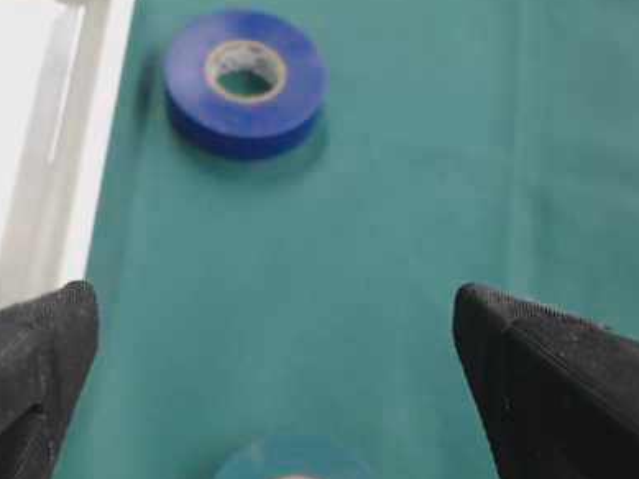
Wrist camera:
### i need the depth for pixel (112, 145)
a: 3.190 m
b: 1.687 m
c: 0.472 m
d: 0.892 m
c

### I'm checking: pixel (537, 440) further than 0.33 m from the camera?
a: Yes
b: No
b

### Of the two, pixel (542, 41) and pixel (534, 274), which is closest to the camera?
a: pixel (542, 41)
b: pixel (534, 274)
b

